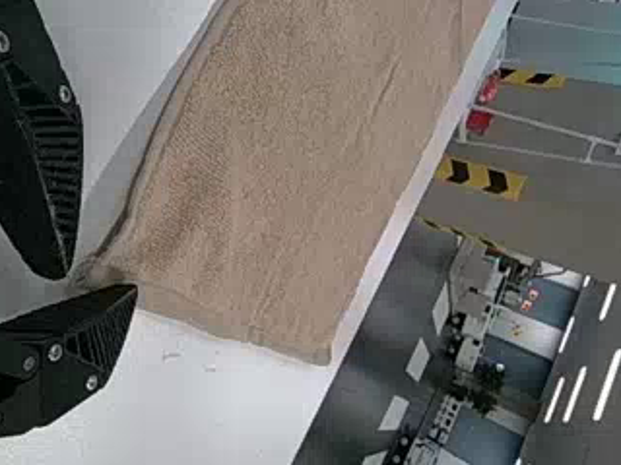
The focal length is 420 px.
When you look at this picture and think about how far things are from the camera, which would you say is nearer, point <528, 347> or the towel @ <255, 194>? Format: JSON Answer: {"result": "towel @ <255, 194>"}
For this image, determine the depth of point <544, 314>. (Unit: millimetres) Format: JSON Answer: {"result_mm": 13224}
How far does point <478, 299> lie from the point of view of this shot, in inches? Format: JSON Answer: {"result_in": 322.1}
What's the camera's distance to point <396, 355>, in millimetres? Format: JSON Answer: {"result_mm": 5308}
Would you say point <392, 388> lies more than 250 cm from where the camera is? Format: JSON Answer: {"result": true}
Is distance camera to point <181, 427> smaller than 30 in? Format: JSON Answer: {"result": true}
